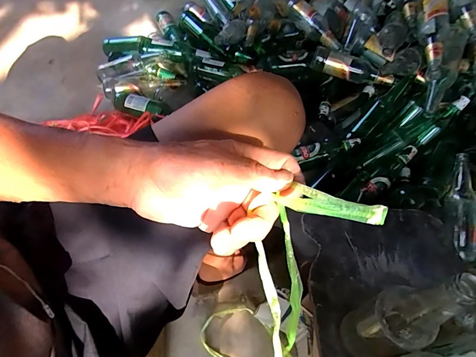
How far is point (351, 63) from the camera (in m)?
0.932
